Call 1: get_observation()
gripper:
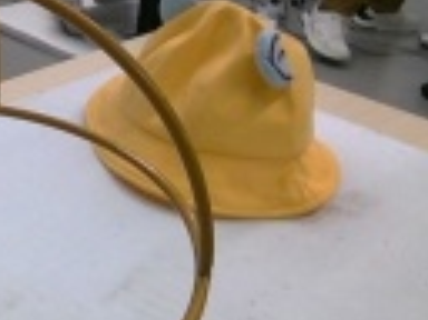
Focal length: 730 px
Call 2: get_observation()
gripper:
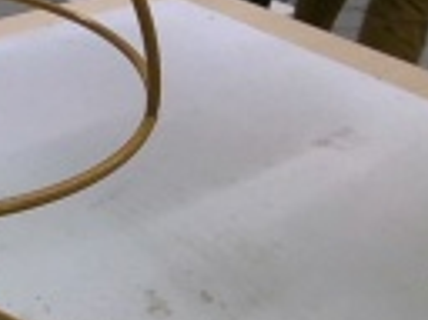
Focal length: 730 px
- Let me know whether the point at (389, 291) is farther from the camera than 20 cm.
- Yes
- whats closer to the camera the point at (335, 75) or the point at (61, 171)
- That's the point at (61, 171).
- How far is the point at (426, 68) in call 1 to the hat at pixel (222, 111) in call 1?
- They're about 250.0 cm apart.
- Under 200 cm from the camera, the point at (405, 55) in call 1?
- No
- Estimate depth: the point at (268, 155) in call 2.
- Looks like 58.2 cm.
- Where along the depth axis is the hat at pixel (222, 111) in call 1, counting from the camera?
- Maybe 55.6 cm.
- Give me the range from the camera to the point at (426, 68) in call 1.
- The depth is 292.4 cm.
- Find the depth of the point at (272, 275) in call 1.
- 51.6 cm.
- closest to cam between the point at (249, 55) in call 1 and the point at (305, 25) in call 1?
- The point at (249, 55) in call 1 is closer.
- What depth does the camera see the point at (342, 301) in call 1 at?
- About 50.5 cm from the camera.
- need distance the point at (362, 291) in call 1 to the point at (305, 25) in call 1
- I'd say 273.1 cm.
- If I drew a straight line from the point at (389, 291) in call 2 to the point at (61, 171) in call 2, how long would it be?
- 21.6 cm
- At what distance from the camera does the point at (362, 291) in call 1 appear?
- It's 51.9 cm away.
